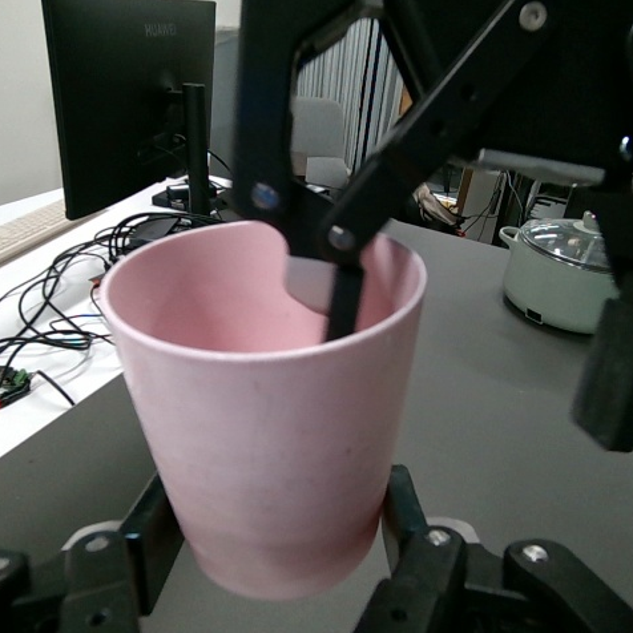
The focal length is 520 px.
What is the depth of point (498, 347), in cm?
86.0
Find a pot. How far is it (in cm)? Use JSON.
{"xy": [559, 279], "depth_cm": 87.3}
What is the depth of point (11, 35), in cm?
210.8
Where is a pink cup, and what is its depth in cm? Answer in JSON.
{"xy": [269, 423], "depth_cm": 9.2}
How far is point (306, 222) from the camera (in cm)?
12.7
